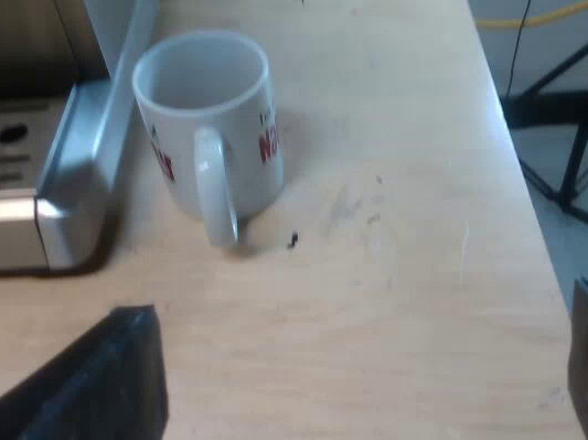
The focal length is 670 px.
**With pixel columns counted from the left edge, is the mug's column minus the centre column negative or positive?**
Negative

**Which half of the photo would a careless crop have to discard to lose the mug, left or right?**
Left

